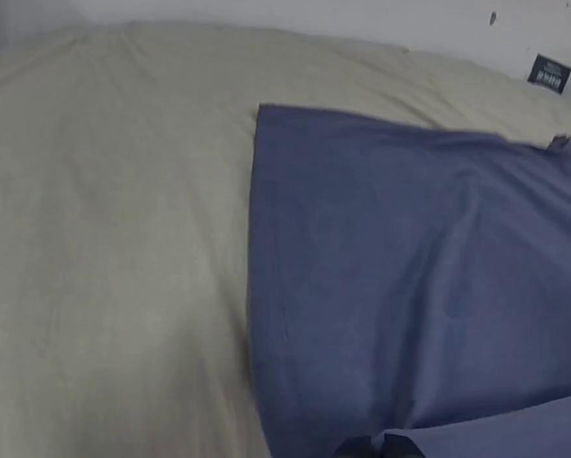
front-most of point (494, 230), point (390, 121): Point (494, 230).
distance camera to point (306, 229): 11.6 inches.
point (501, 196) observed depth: 14.3 inches.
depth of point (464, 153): 16.6 inches.
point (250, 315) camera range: 9.2 inches.
